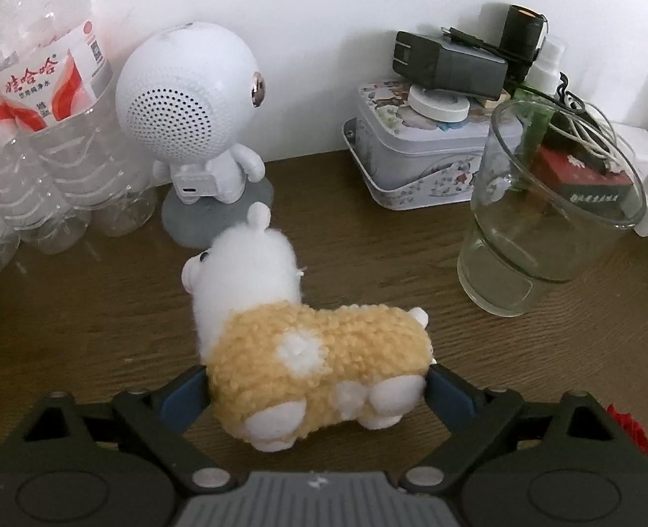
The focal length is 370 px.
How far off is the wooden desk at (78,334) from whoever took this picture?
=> Roughly 20.1 centimetres
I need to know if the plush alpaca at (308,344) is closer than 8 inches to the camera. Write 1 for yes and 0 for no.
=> 1
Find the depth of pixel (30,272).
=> Roughly 22.8 centimetres
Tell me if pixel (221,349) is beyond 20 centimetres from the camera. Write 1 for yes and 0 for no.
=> 0
